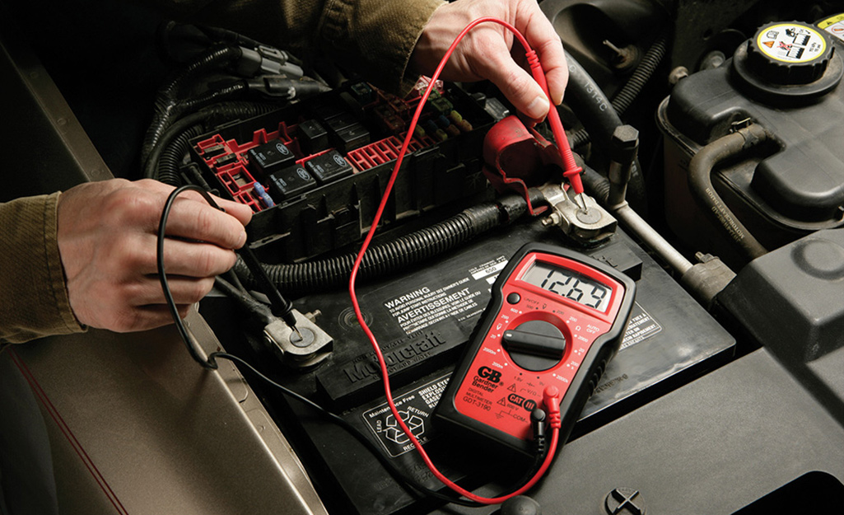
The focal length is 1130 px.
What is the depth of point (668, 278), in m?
0.766
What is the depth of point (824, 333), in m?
0.693
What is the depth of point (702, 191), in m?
0.820
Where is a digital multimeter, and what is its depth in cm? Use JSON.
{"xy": [538, 343], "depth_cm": 66.9}
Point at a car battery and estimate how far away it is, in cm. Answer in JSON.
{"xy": [435, 350], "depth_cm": 71.2}
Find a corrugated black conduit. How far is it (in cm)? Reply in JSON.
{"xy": [392, 250], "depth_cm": 75.6}
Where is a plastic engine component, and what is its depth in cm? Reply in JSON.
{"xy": [342, 166], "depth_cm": 75.9}
